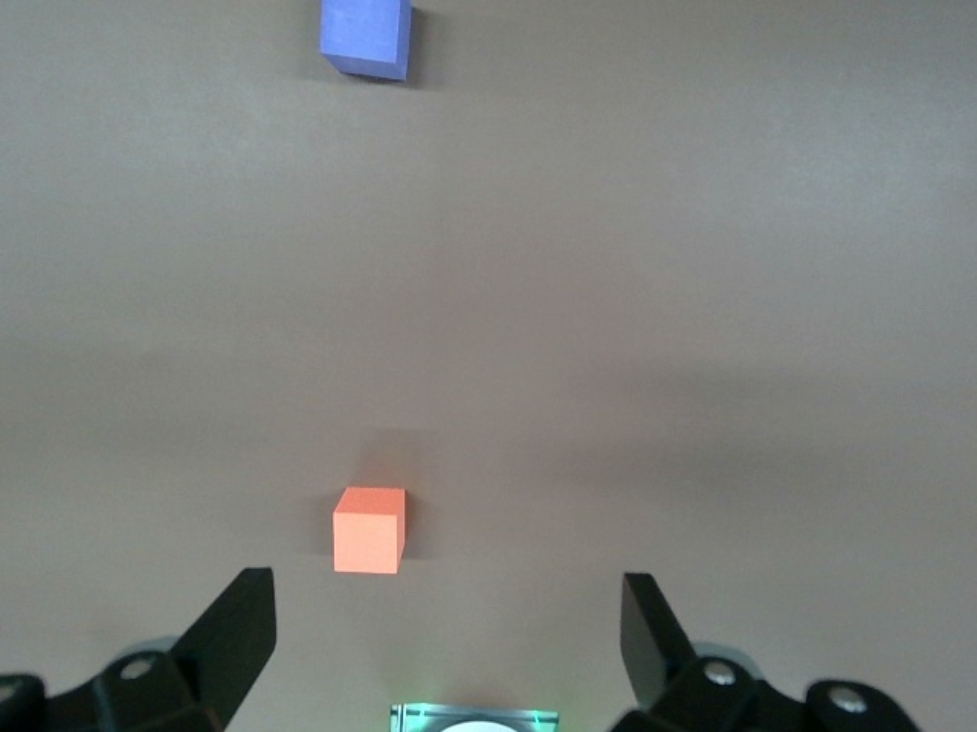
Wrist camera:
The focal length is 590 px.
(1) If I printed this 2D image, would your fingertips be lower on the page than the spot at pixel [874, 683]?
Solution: No
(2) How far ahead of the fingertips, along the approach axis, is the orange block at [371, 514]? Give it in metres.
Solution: 0.389 metres
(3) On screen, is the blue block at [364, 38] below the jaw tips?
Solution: No
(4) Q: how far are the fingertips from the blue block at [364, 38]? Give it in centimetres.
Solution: 44.3 centimetres
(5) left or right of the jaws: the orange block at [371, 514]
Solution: Left
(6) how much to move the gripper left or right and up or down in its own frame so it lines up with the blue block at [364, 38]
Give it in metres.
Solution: Left by 0.087 metres, up by 0.282 metres
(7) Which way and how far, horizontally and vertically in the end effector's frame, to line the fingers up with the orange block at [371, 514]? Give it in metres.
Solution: Left by 0.101 metres, down by 0.126 metres
